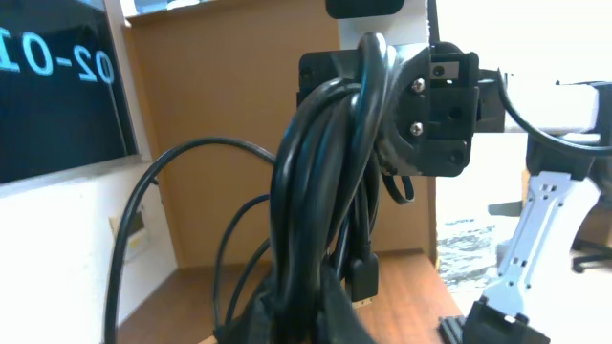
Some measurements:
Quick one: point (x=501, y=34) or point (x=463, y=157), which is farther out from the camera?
point (x=501, y=34)
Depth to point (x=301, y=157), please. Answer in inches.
3.2
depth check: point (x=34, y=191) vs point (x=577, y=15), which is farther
point (x=577, y=15)
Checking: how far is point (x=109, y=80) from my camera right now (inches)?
35.8
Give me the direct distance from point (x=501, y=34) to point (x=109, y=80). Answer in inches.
79.9
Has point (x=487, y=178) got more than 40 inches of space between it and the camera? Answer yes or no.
Yes
